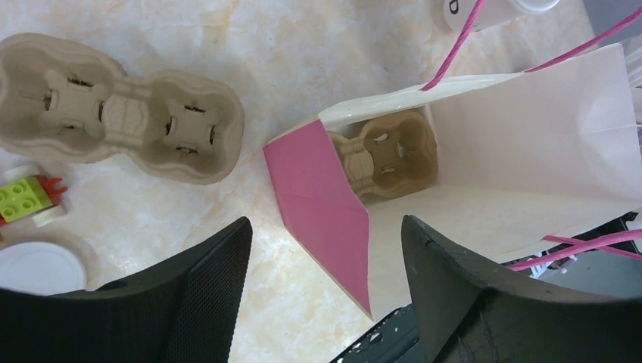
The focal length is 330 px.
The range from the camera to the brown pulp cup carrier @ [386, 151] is 45cm.
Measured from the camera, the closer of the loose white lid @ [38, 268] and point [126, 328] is point [126, 328].
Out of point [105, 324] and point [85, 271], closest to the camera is point [105, 324].
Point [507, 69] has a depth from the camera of 51cm.
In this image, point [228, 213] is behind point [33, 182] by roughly 9cm.
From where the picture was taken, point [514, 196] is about 32cm away.
